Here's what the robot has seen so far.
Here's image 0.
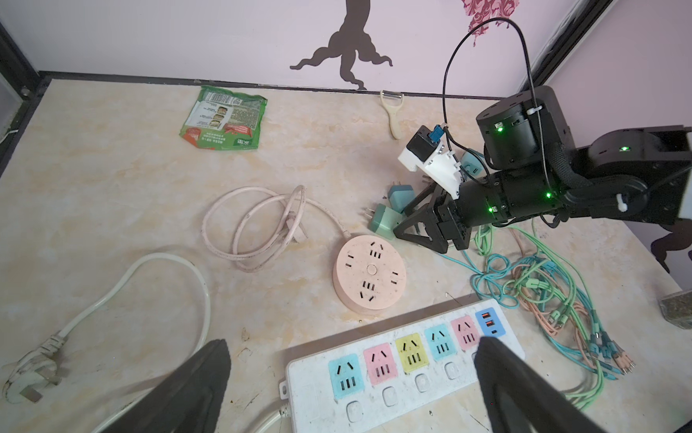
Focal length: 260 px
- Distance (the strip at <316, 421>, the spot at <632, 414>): 44.8cm
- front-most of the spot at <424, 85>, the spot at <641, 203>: the spot at <641, 203>
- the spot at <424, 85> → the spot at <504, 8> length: 23.7cm
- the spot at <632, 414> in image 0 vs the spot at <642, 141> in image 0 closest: the spot at <642, 141> in image 0
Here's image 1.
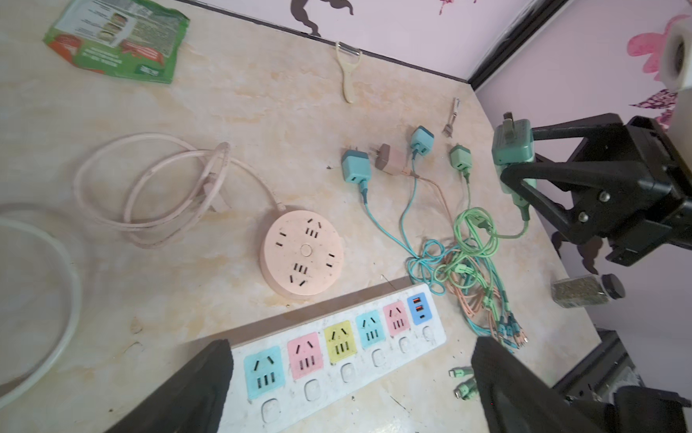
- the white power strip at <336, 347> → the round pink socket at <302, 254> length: 10.5cm
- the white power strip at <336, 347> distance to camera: 29.9cm
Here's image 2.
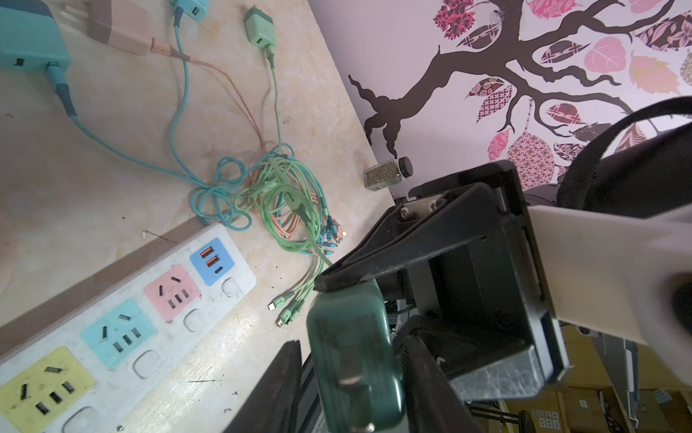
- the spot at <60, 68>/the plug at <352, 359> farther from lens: the spot at <60, 68>
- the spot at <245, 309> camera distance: 31.8cm
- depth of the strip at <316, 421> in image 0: 26.9cm
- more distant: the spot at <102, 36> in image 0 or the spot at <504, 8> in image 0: the spot at <504, 8> in image 0
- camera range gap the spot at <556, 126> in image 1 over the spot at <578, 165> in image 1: 3.6cm
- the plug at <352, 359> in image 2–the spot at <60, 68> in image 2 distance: 31.3cm
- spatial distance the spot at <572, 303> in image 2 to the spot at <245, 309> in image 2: 30.6cm
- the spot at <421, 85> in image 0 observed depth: 71.6cm
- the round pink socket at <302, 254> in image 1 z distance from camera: 32.2cm
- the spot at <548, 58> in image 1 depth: 67.7cm
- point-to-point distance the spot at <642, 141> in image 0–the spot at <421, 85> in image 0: 56.6cm
